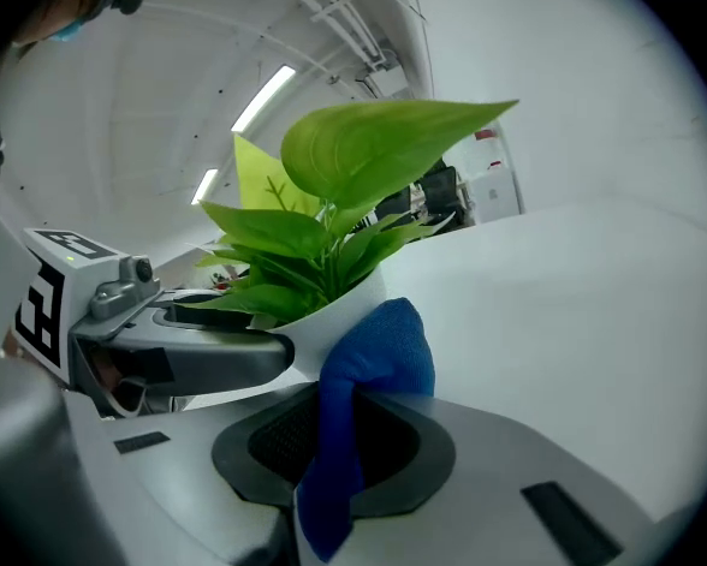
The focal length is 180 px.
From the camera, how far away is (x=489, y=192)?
3.112ft

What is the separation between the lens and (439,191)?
1979 millimetres

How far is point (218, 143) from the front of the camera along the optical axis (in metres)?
2.513

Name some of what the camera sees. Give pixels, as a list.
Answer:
- blue cloth [370,351]

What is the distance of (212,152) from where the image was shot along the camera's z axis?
8.571 feet

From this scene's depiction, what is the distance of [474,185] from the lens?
38.57 inches
